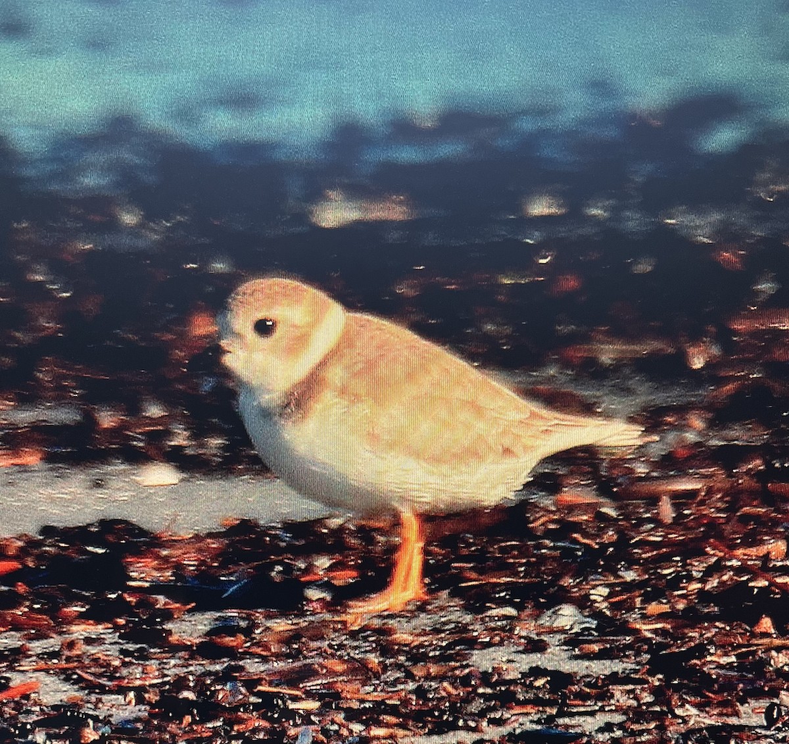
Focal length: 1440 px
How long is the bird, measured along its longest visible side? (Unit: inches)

6.5 in

